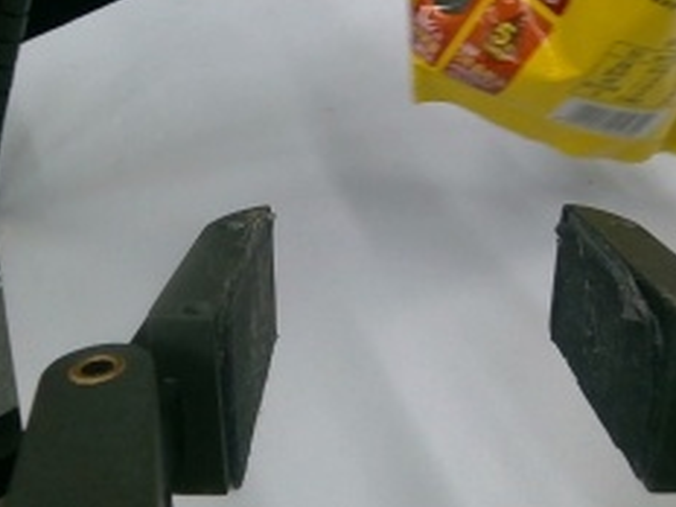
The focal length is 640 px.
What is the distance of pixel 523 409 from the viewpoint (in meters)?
0.189

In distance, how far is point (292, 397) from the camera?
8.25 inches

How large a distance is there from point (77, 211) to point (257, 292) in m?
0.225

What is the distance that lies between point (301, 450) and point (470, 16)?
137mm

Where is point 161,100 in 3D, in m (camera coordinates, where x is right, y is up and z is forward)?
(-0.090, 0.079, 0.325)

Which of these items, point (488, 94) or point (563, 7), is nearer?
point (563, 7)

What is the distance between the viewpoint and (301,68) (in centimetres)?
31.6

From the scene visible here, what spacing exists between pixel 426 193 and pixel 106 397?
19.7 centimetres

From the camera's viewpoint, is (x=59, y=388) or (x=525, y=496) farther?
(x=525, y=496)

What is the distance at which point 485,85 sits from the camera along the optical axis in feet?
0.587

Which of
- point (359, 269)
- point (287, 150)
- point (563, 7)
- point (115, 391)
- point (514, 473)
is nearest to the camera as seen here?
point (115, 391)

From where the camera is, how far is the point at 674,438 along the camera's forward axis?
7.5 cm

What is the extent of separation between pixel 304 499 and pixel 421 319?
6.8 cm

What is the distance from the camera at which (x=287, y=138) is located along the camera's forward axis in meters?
0.288

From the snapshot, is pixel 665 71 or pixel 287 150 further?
pixel 287 150

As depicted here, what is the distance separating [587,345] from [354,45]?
0.257m

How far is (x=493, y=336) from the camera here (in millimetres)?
206

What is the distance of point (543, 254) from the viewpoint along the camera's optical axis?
0.220 metres

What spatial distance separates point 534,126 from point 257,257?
0.402ft

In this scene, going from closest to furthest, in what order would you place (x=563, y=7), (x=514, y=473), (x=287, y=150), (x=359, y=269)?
(x=563, y=7), (x=514, y=473), (x=359, y=269), (x=287, y=150)

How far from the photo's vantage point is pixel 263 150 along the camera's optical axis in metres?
0.287

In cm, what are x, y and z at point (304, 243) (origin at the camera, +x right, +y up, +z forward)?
(-1.3, 0.4, 24.8)

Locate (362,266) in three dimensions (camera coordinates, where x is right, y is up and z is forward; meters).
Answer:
(0.009, -0.005, 0.235)
